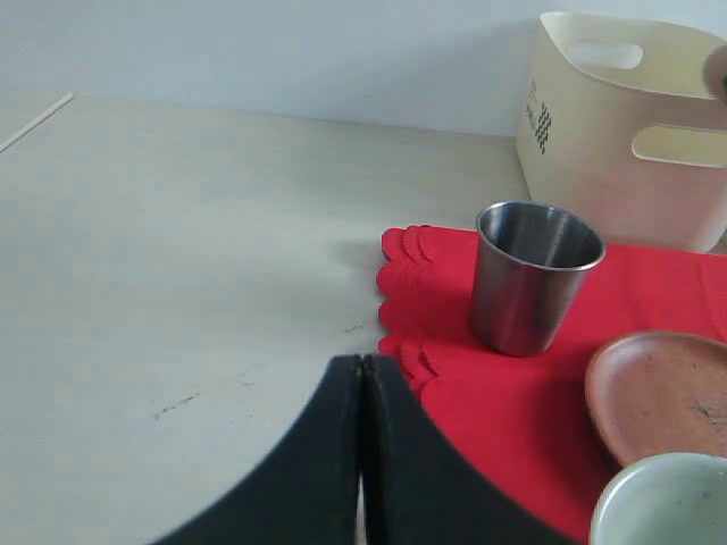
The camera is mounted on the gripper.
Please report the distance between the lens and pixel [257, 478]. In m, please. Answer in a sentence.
From where the picture was taken, pixel [257, 478] is about 0.072 metres away.
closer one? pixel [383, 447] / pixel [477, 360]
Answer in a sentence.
In the comparison between pixel [383, 447] and pixel [477, 360], the closer to the camera is pixel [383, 447].
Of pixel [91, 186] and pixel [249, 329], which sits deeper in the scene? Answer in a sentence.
Measured from the camera, the farther of pixel [91, 186] and pixel [249, 329] is pixel [91, 186].
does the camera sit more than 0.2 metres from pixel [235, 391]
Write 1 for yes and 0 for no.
1
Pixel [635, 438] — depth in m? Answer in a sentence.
Looking through the camera, pixel [635, 438] is about 0.313 metres away.
